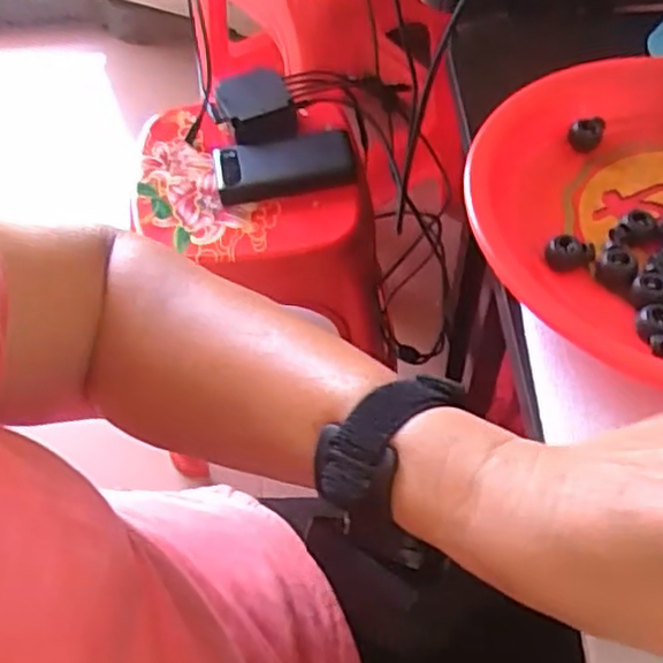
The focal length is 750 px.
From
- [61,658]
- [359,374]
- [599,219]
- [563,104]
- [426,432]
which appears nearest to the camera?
[61,658]

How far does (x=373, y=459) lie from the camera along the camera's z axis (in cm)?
26.6

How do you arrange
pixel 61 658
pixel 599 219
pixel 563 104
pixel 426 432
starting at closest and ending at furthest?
pixel 61 658
pixel 426 432
pixel 599 219
pixel 563 104

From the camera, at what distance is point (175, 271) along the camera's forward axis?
34.6 cm

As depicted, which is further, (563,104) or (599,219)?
(563,104)

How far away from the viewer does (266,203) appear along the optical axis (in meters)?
0.82

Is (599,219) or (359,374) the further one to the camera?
(599,219)

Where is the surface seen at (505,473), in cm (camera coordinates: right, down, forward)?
(5.8, 4.7, 25.1)

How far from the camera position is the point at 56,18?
5.430 ft

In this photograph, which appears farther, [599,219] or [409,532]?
[599,219]

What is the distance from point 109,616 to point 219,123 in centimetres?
70.0

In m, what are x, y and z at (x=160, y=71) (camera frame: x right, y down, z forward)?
(-0.382, -0.583, 1.686)

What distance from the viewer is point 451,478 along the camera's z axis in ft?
0.83

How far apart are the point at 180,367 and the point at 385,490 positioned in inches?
4.20

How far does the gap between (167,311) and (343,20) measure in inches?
30.83

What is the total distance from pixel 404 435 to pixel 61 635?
12.5cm

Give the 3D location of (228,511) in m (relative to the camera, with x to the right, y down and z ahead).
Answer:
(-0.065, 0.115, 0.483)

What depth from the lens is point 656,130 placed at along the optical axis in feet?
1.39

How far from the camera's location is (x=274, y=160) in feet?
2.74

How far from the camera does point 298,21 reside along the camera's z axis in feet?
3.33

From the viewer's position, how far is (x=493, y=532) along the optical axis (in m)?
0.24

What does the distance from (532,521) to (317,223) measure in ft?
2.01

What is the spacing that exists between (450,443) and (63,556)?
0.13 meters
